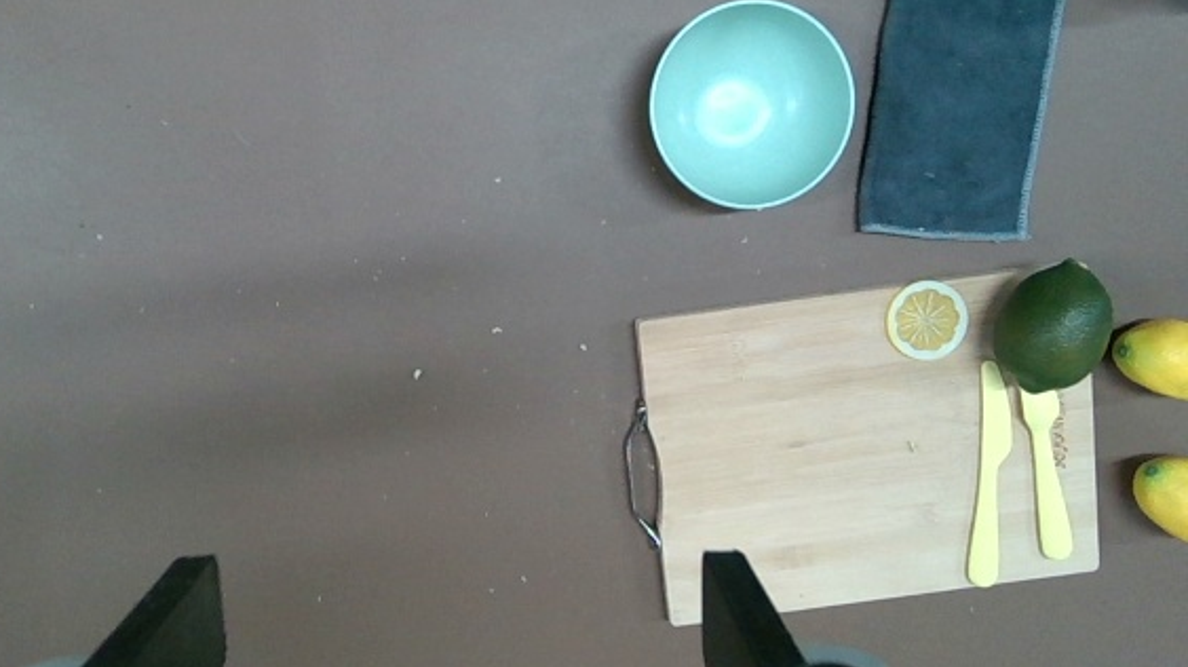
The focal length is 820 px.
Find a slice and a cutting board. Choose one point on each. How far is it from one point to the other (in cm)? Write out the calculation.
Slice: at (927, 313), depth: about 58.1 cm
Cutting board: at (815, 450), depth: about 59.6 cm
Gap across the image: about 12.6 cm
Depth gap = 59.6 - 58.1 = 1.5 cm
Straight-line distance = sqrt(gap across the image^2 + depth gap^2) = sqrt(12.6^2 + 1.5^2) = 12.7 cm
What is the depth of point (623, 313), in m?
0.594
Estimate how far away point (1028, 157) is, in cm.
57.8
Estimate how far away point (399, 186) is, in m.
0.581
